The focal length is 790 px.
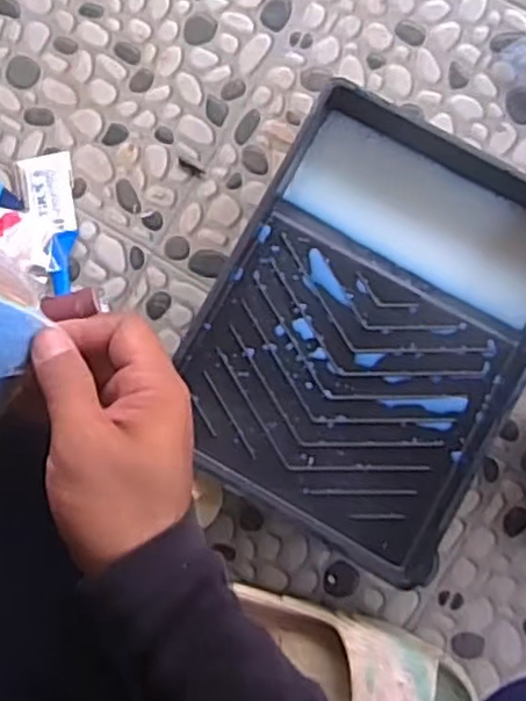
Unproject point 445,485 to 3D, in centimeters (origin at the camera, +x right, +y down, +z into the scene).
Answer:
(16.1, 11.9, 73.6)

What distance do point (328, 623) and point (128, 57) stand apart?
57.7cm

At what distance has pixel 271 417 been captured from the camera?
2.448 feet

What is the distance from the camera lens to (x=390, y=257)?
779 mm

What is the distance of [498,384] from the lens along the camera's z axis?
0.748 metres

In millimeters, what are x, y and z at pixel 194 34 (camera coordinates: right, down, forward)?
(-69, -322, 782)

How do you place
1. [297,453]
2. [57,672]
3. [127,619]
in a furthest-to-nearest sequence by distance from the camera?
[297,453] > [57,672] > [127,619]

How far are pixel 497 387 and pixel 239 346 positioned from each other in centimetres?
23.7

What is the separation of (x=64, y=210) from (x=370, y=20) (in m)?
0.362

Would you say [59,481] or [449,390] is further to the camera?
[449,390]

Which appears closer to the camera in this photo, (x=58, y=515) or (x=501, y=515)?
(x=58, y=515)

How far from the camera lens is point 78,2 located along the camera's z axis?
2.558 feet

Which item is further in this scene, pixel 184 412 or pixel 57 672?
pixel 57 672

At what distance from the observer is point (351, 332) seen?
750 mm

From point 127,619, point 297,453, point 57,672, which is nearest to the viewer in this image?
point 127,619

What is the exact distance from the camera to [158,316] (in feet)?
2.561

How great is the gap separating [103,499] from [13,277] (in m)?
0.116

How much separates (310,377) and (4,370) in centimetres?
41.5

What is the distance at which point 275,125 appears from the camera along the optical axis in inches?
30.78

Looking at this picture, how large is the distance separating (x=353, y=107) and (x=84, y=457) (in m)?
0.518

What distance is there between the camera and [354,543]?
72.9cm

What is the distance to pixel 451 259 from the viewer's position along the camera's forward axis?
778 millimetres

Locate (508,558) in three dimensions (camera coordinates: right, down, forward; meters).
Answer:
(0.227, 0.193, 0.781)
